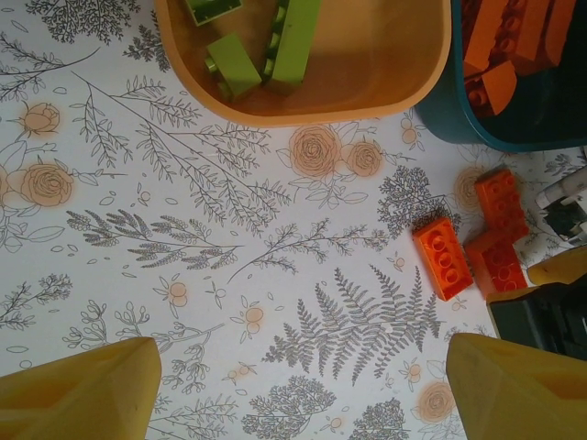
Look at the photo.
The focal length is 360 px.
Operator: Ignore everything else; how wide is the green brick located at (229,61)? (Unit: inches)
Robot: 0.8 in.
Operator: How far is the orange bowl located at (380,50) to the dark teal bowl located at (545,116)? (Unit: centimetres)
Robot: 16.6 cm.
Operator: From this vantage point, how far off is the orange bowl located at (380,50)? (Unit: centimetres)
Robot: 25.9 cm.
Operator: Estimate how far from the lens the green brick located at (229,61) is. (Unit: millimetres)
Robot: 207 mm.
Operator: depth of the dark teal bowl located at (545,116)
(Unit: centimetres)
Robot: 30.7 cm.
